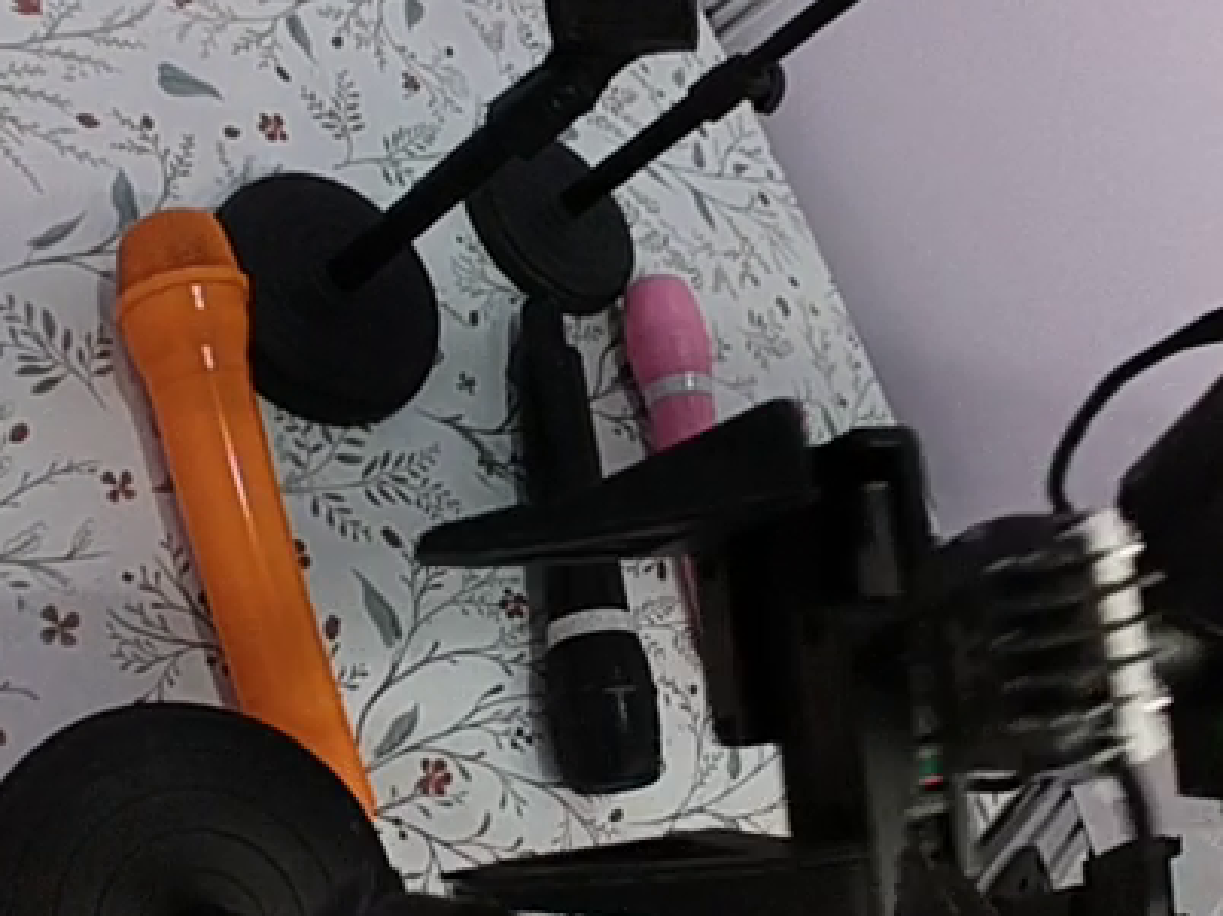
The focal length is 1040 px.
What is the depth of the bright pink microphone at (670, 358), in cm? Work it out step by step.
Actual size ≈ 4.5 cm
Opposite edges: (630, 369), (712, 347)
Apparent size = sqrt((712 - 630)^2 + (369 - 347)^2) = 85 px
Depth = focal length * actual size / apparent size = 1040 * 4.5 / 85 = 55.1 cm
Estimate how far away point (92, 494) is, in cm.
30.7
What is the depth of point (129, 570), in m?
0.306
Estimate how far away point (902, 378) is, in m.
0.837
